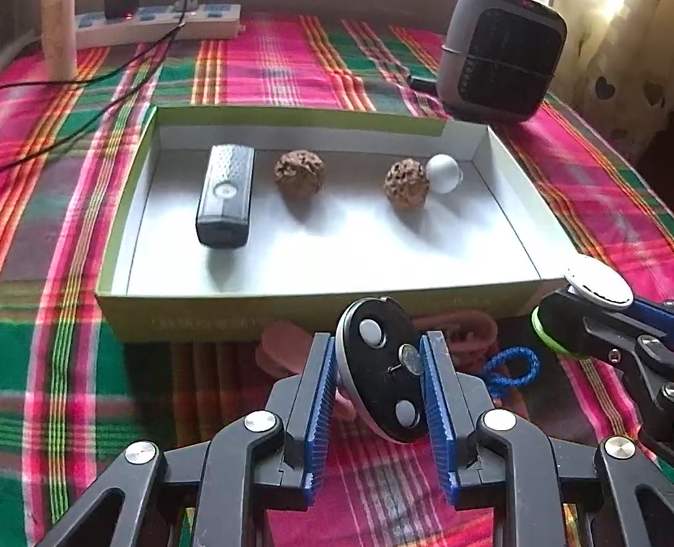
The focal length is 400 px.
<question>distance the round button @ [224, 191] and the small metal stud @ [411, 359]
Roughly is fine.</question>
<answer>Around 13 centimetres.</answer>
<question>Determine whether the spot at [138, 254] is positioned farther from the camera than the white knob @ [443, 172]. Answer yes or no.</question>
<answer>no</answer>
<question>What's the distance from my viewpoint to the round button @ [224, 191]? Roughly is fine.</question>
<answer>Approximately 20 centimetres.</answer>
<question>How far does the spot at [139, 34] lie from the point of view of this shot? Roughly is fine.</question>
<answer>35 centimetres.</answer>
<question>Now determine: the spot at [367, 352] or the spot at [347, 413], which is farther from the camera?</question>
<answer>Looks like the spot at [347, 413].</answer>
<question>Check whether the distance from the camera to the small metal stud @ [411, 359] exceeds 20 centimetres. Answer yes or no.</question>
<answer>no</answer>
